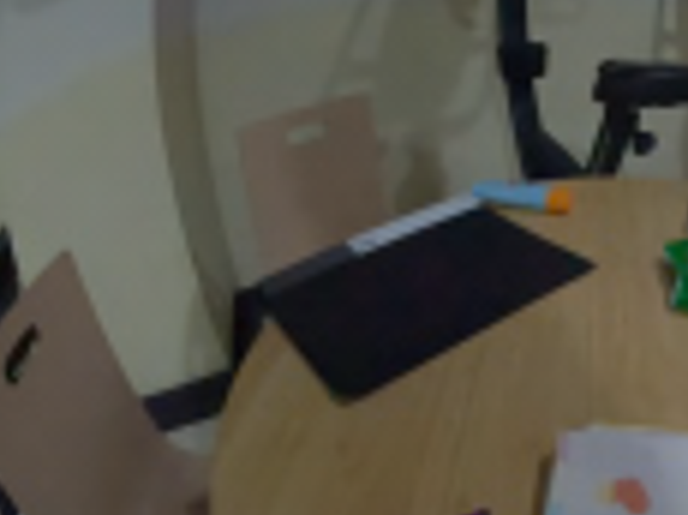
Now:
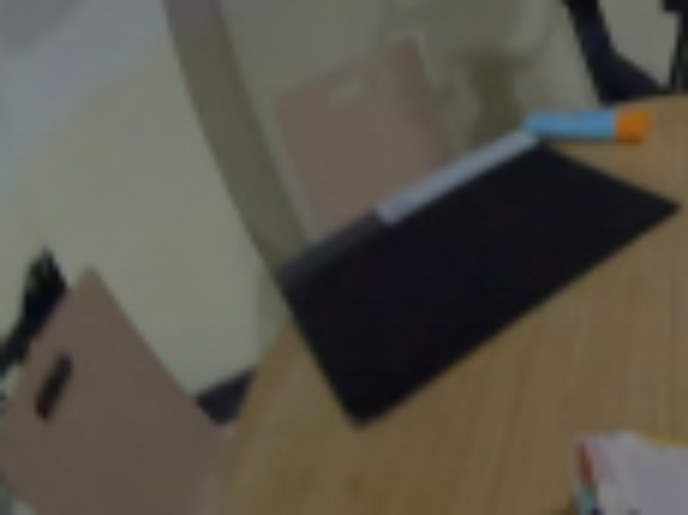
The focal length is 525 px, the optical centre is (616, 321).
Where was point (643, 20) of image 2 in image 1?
[571, 103]
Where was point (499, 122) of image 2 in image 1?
[426, 185]
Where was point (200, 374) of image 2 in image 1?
[128, 388]
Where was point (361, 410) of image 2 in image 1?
[345, 391]
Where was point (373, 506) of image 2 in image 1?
[357, 460]
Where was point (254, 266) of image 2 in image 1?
[190, 290]
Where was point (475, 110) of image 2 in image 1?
[405, 172]
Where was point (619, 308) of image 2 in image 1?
[547, 334]
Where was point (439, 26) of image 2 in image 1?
[385, 85]
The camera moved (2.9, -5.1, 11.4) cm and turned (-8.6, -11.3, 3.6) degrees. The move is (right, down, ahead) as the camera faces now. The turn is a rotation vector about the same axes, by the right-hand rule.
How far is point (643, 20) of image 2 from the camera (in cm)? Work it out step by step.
Same point in image 1: (571, 103)
Lens distortion: too large to triangulate
Depth by eye ~ 187.7 cm
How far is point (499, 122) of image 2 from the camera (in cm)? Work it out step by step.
Same point in image 1: (426, 185)
Lens distortion: too large to triangulate
Depth by eye ~ 190.4 cm
